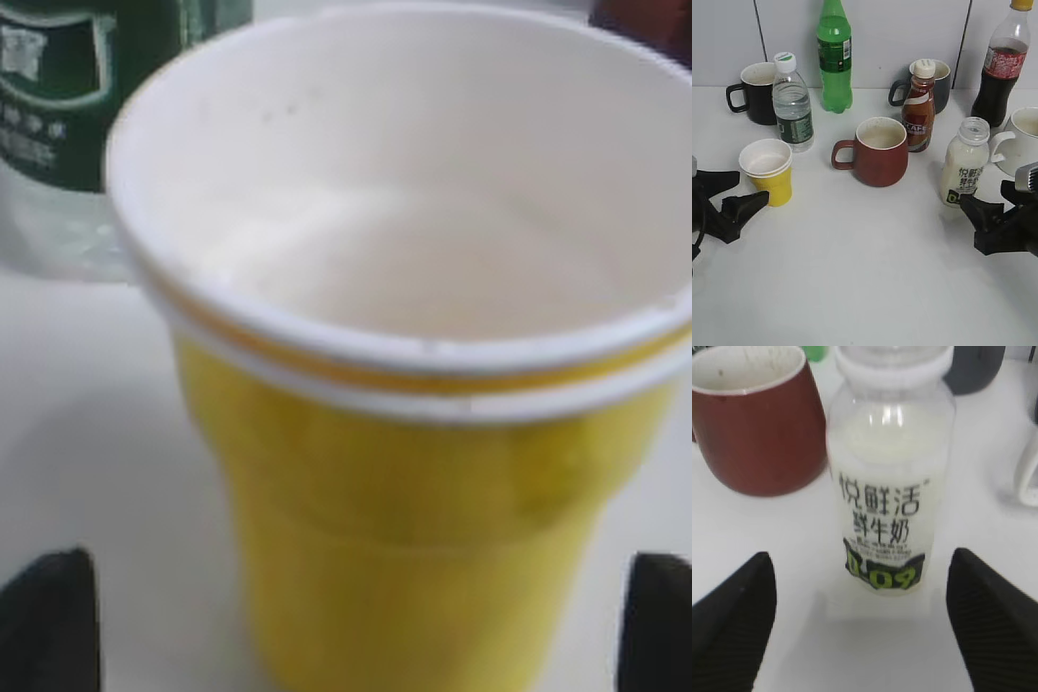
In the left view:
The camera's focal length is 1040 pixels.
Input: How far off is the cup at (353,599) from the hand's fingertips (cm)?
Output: 0.7
